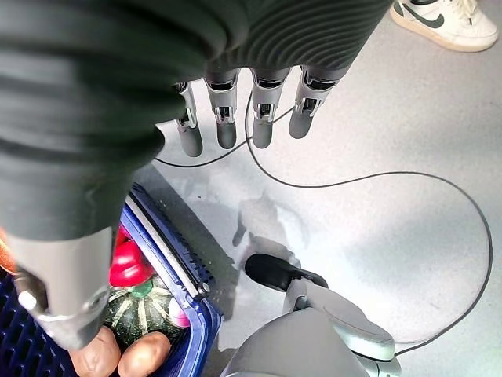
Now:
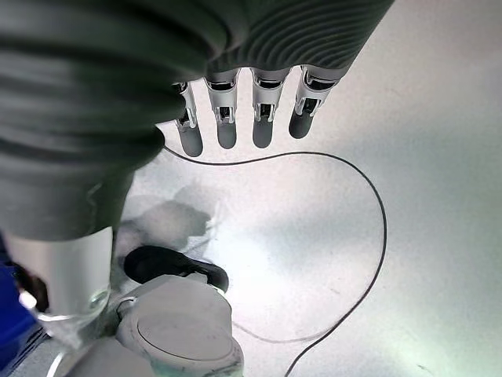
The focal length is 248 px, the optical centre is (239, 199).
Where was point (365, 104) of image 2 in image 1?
[461, 121]
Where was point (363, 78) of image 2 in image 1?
[458, 94]
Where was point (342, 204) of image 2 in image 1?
[440, 221]
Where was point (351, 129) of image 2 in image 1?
[447, 146]
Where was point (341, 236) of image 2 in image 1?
[441, 252]
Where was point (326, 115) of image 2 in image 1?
[419, 135]
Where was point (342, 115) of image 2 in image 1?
[436, 133]
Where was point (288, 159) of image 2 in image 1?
[380, 179]
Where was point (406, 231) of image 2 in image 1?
out of view
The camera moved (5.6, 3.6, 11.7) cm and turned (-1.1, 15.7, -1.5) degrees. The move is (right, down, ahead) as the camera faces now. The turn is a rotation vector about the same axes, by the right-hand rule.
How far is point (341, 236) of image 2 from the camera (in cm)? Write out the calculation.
Match in image 1: (441, 252)
Lens distortion: small
Corrected for the turn = (441, 252) rotated by (1.1, -15.7, 1.5) degrees = (345, 243)
Shift in y = 243 - 236 = 7 px, too small to triangulate
Depth by eye ≈ 55.8 cm
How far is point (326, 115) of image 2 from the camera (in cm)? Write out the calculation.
Match in image 1: (419, 135)
Lens distortion: small
Corrected for the turn = (419, 135) rotated by (1.1, -15.7, 1.5) degrees = (333, 142)
Shift in y = 142 - 115 = 27 px
Pixels from centre = 142 - 199 = -57 px
Depth = (focal length * move down - pixels from centre * move ahead) / shift = (248 * 3.6 - (-57) * 11.7) / 27 = (892.8 - (-666.9)) / 27 = 1559.7 / 27 = 57.8 cm
